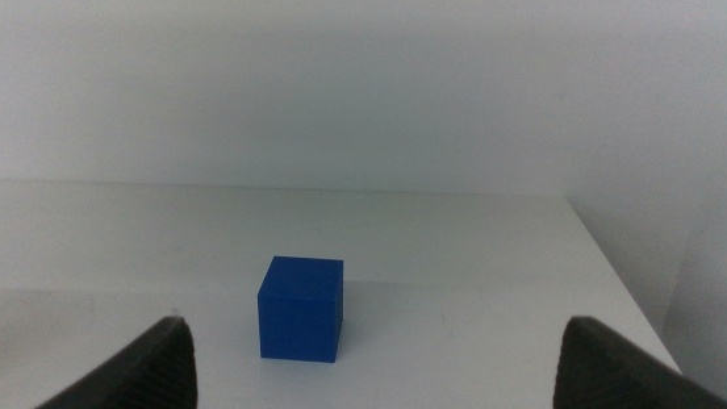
I want the one farther from the camera, the blue cube seen at (x=300, y=311) or point (x=195, y=55).
A: the blue cube seen at (x=300, y=311) B: point (x=195, y=55)
B
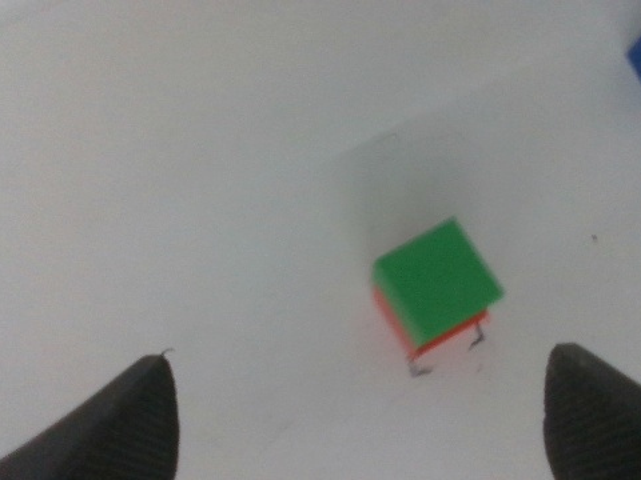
I want the one farther from the camera, point (x=250, y=96) or the green cube seen at (x=438, y=275).
A: point (x=250, y=96) B: the green cube seen at (x=438, y=275)
A
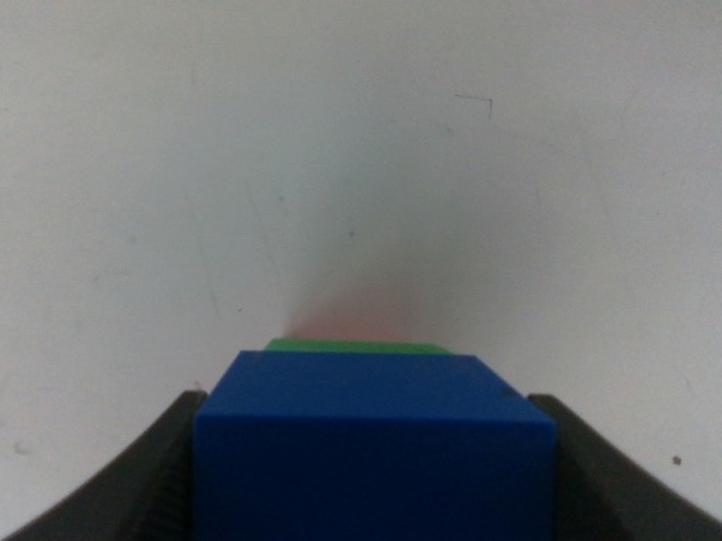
I want the one farther from the camera, the blue cube seen at (x=372, y=450) or point (x=465, y=169).
A: the blue cube seen at (x=372, y=450) B: point (x=465, y=169)
B
